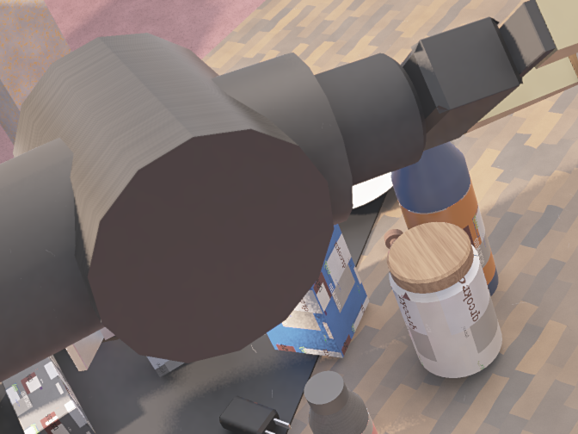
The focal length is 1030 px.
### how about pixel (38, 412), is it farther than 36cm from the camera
yes

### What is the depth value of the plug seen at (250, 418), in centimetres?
approx. 85.3cm

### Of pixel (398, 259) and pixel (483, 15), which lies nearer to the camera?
pixel (398, 259)

